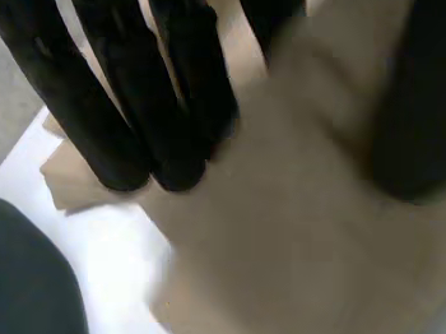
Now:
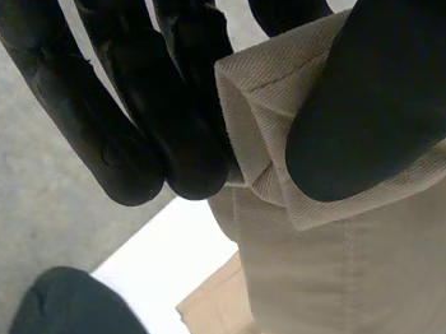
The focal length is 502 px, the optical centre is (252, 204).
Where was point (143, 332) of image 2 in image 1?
[50, 246]
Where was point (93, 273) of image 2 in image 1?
out of view
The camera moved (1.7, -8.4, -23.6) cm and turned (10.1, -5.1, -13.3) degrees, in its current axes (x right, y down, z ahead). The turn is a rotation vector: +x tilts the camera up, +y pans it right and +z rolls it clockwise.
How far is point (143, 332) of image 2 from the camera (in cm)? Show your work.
Match in image 1: (50, 246)
Lens distortion: small
Corrected for the turn = (50, 246) rotated by (-10.1, 5.1, 13.3) degrees = (82, 291)
Shift in x = 82 − 143 = -61 px
Pixels from centre = 82 − 252 = -170 px
Depth = (focal length × move right − pixels from centre × move ahead) / shift = (502 × 1.7 − (-170) × (-23.6)) / (-61) = (853.4 − 4012) / (-61) = -3158.6 / (-61) = 51.8 cm
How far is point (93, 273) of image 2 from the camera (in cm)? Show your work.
Match in image 1: out of view, so can't triangulate
Estimated depth ≈ 75.0 cm
